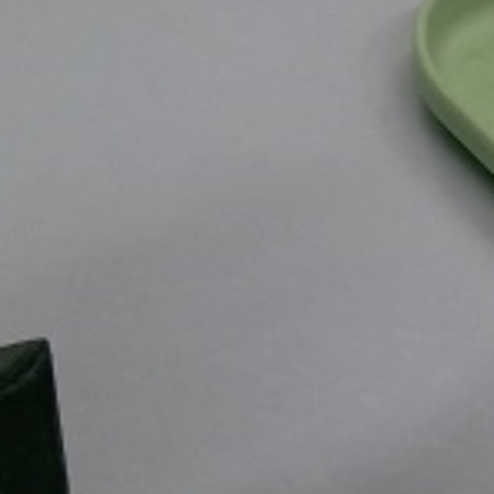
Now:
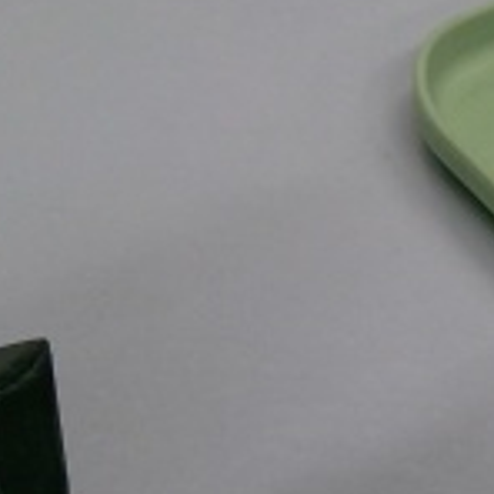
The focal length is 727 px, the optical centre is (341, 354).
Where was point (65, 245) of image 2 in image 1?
[54, 213]
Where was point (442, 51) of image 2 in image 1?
[441, 11]
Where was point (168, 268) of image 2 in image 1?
[161, 236]
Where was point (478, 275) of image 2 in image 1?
[481, 242]
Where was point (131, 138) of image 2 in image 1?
[123, 103]
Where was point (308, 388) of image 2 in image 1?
[305, 359]
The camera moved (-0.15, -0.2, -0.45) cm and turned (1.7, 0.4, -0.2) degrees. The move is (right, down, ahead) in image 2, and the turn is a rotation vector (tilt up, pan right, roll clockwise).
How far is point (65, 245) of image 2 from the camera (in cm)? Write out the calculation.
Same point in image 1: (54, 213)
Lens distortion: small
With the camera's turn undone = (54, 213) rotated by (-1.7, -0.4, 0.2) degrees = (50, 234)
Parallax in x = 50 − 65 = -15 px
Pixels from centre = 50 − 341 = -291 px
Depth = (focal length × move right − pixels from centre × move ahead) ÷ parallax = (727 × (-0.15) − (-291) × (-0.45)) ÷ (-15) = (-109.05 − 130.95) ÷ (-15) = -240 ÷ (-15) = 16.0 cm
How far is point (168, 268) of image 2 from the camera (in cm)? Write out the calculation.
Same point in image 1: (161, 236)
Lens distortion: small
With the camera's turn undone = (161, 236) rotated by (-1.7, -0.4, 0.2) degrees = (157, 257)
Parallax in x = 157 − 168 = -11 px
Pixels from centre = 157 − 341 = -184 px
Depth = (focal length × move right − pixels from centre × move ahead) ÷ parallax = (727 × (-0.15) − (-184) × (-0.45)) ÷ (-11) = (-109.05 − 82.8) ÷ (-11) = -191.85 ÷ (-11) = 17.4 cm
